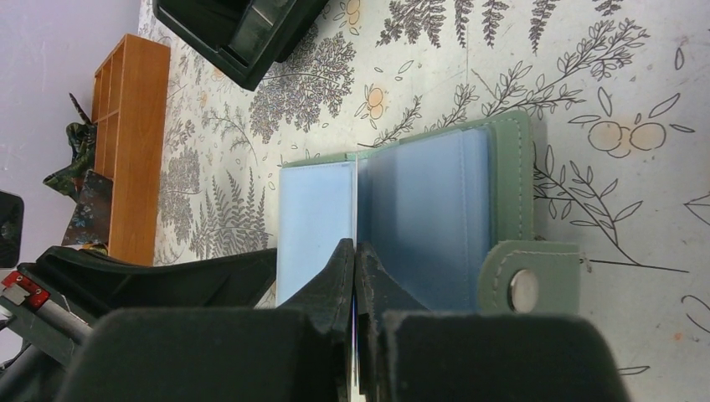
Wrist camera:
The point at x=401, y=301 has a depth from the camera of 0.085m.
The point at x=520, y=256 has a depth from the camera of 0.095m.
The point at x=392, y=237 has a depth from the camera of 0.152m.
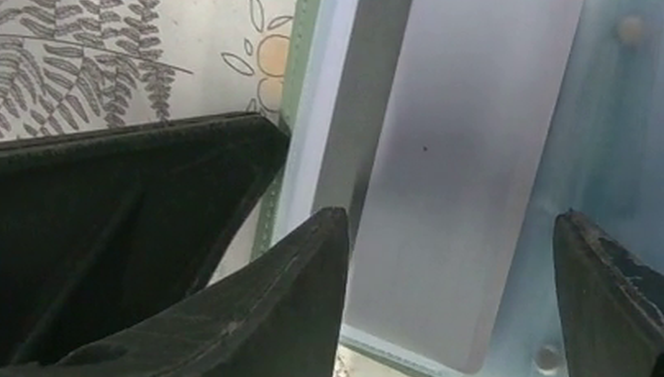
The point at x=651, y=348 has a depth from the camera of 0.075m.
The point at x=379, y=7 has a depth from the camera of 0.156m.
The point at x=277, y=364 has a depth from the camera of 0.099m.
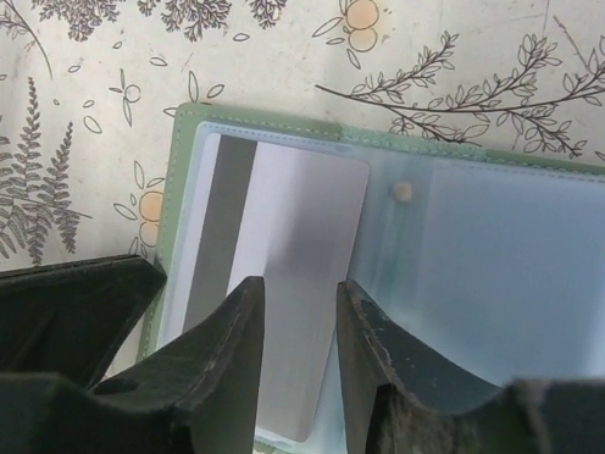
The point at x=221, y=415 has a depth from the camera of 0.076m.
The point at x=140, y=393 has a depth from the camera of 0.071m.
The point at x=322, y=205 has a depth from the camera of 0.157m.
